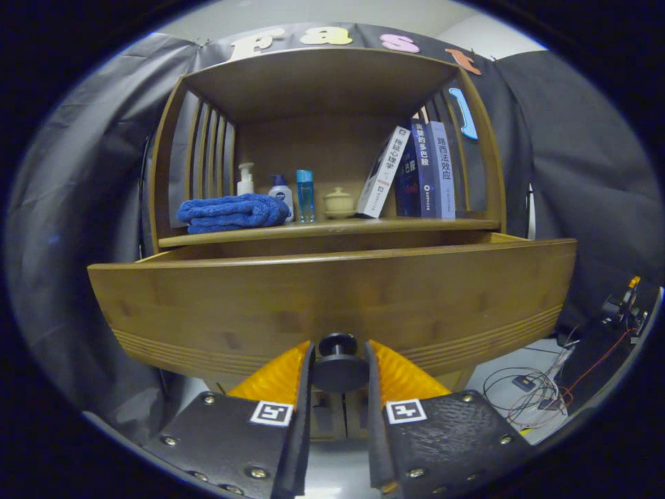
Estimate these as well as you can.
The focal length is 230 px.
The camera is separated from the pulled-out drawer at (x=330, y=304) by 0.15 m.
The picture puts point (x=517, y=291) at a depth of 0.15 m.
The camera sees point (x=383, y=321) at a depth of 0.15 m.
